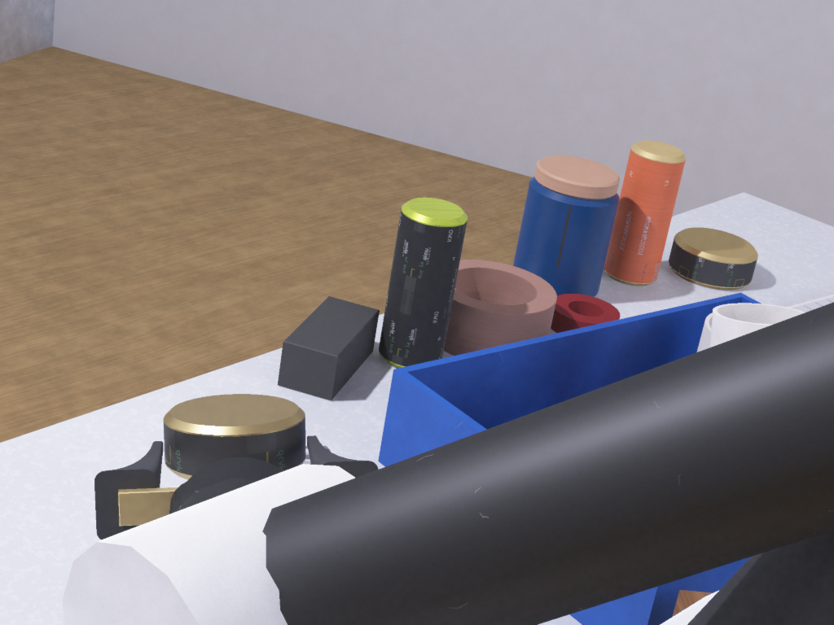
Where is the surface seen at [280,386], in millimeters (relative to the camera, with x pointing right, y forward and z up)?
(-105, 1157, -58)

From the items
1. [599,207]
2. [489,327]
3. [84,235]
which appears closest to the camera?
[489,327]

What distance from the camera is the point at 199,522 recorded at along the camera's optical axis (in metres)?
0.603

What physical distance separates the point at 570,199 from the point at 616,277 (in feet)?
0.464

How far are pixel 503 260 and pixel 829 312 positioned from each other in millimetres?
3347

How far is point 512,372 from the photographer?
112.1 centimetres

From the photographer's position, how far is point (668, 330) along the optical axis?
4.020 feet

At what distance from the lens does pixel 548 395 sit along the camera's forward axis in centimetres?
116.0

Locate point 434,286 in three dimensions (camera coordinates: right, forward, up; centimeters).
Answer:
(1.4, 118.2, 2.0)

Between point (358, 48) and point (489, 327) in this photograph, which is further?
point (358, 48)

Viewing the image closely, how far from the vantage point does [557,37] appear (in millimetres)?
4356

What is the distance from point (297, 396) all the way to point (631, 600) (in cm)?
35.0

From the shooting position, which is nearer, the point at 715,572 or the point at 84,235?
the point at 715,572

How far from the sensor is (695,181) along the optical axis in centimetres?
435.3

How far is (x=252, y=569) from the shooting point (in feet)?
1.927

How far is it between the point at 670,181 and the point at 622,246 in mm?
79

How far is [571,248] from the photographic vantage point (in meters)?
1.361
